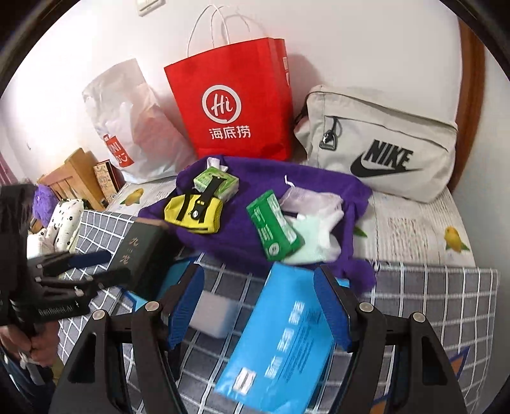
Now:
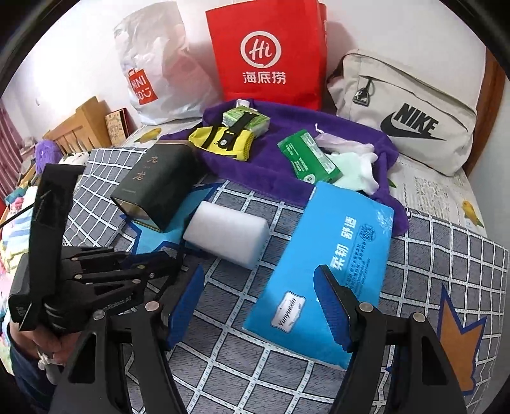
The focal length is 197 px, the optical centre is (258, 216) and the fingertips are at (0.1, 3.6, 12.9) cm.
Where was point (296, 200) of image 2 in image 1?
[261, 273]
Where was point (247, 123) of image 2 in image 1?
[215, 190]
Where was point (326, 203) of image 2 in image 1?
[278, 288]
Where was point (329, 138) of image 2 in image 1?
[297, 194]
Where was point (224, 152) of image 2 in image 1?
[196, 224]
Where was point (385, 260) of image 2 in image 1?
[331, 339]
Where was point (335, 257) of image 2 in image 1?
[281, 341]
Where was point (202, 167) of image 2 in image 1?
[179, 242]
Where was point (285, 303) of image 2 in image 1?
[242, 375]
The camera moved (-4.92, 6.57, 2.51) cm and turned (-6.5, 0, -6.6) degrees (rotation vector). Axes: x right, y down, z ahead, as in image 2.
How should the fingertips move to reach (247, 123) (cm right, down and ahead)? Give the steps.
Same point in image 1: (215, 190)
Lens distortion: too large to triangulate
Depth ≈ 30.8 cm
Right of the camera ≈ -2.0 cm
Down from the camera ≈ -15.8 cm
From the fingertips = (right, down, depth) − fingertips = (-2.0, -15.8, 30.8) − (0.1, 3.6, 12.9) = (-2.1, -19.4, 17.9) cm
Between the fingers? no
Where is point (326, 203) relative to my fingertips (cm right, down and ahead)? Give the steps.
Same point in image 1: (278, 288)
Lens distortion: too large to triangulate
Depth ≈ 17.2 cm
Right of the camera ≈ 6.1 cm
Down from the camera ≈ -1.2 cm
From the fingertips = (right, down, depth) − fingertips = (6.1, -1.2, 17.2) − (0.1, 3.6, 12.9) = (6.0, -4.8, 4.3) cm
Between the fingers? no
